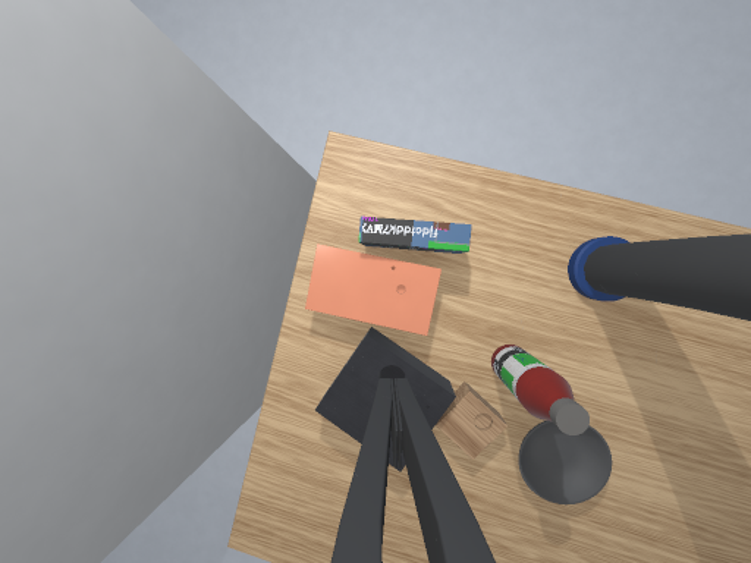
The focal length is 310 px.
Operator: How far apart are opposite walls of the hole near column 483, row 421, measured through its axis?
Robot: ~2.5 cm
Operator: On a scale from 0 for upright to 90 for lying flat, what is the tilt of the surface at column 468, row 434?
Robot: ~89°
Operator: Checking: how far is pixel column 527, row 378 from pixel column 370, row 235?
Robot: ~24.9 cm
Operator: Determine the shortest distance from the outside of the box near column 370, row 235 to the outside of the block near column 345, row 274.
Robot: ~1.2 cm
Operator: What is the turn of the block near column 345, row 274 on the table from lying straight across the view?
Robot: ~11°
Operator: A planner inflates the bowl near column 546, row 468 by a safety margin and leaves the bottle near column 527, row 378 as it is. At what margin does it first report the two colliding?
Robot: ~5.6 cm
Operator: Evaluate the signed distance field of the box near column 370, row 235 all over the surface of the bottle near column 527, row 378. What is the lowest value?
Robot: ~15.1 cm
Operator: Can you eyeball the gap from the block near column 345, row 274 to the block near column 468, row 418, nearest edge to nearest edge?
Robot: ~9.9 cm
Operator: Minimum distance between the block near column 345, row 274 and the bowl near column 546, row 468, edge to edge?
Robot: ~19.8 cm
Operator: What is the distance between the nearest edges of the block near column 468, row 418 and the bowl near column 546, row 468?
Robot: ~3.3 cm
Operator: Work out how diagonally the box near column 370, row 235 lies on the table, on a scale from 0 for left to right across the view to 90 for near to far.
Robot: ~5°
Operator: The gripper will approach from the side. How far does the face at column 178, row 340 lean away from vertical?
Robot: ~0°
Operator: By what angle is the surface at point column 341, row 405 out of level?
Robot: ~0°
